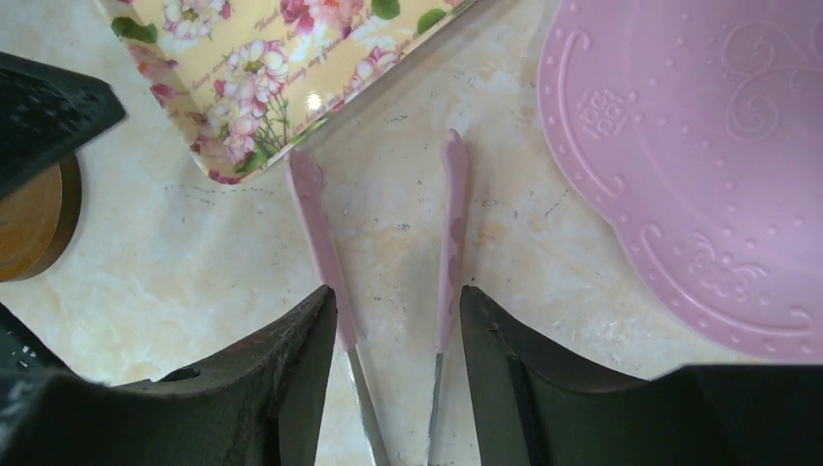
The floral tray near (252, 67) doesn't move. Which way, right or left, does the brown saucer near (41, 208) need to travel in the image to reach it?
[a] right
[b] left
[a]
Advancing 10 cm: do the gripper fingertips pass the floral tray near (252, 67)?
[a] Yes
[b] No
[b]
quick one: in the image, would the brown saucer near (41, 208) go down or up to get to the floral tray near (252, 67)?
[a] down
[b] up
[b]
